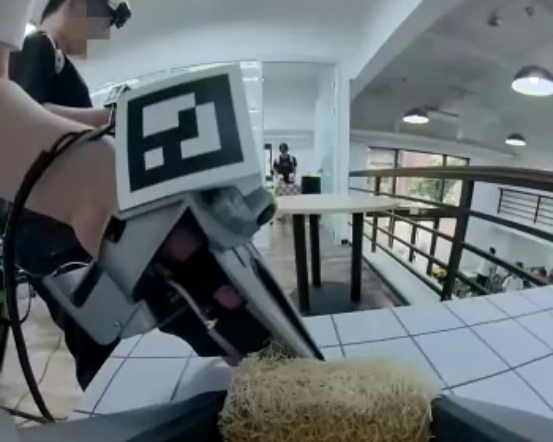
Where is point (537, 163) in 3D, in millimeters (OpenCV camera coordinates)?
(5722, -1807, 3604)

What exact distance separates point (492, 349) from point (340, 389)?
7.62 inches

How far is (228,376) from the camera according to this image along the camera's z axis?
16.5 centimetres

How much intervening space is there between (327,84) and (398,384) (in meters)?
3.665

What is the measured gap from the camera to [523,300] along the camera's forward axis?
0.635ft

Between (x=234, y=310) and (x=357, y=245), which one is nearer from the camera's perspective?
(x=234, y=310)

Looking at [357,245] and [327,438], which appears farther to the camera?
[357,245]

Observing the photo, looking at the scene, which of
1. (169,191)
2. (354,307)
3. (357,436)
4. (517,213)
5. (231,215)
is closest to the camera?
(357,436)

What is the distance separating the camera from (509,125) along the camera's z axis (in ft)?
12.255

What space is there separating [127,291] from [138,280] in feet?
0.035

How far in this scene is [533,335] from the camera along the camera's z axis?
13.3cm

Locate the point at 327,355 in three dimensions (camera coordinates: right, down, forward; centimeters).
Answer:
(3.9, 11.0, 17.2)

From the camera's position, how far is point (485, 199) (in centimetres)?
483.1

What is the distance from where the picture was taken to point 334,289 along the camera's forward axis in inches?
71.60

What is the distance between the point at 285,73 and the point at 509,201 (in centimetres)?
615.4

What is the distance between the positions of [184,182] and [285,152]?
14.758ft

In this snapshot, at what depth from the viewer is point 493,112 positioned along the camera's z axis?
12.350ft

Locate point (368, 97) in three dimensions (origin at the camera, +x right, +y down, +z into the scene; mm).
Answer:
(1717, -2586, 4564)

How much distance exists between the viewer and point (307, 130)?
14.019 ft

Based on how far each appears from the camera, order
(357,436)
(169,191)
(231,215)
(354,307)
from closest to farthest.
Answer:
(357,436) → (169,191) → (231,215) → (354,307)

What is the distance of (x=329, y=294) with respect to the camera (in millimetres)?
1757

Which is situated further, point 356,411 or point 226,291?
point 226,291

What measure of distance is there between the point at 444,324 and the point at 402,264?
1864 millimetres
